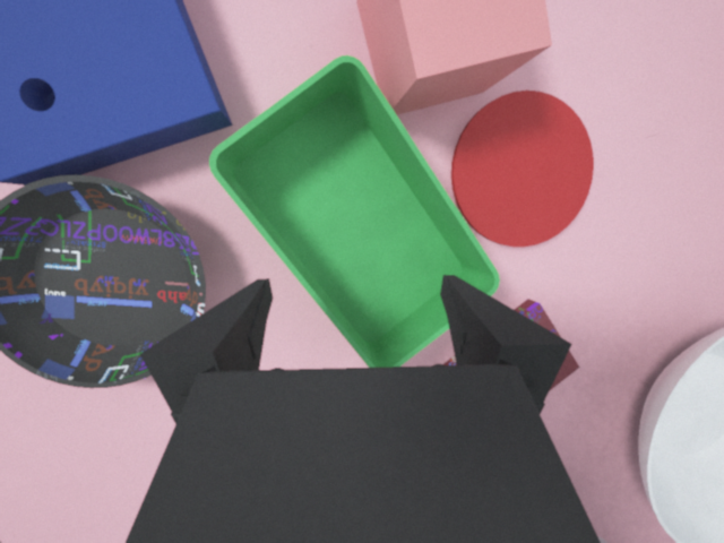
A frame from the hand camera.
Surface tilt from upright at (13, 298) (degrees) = 35°
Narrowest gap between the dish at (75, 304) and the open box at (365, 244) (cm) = 2.8 centimeters
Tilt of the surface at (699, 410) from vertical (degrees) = 90°
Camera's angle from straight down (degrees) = 13°
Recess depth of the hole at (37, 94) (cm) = 1.5 centimeters
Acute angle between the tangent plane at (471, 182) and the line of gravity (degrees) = 90°
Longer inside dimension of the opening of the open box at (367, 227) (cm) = 12.5 centimeters
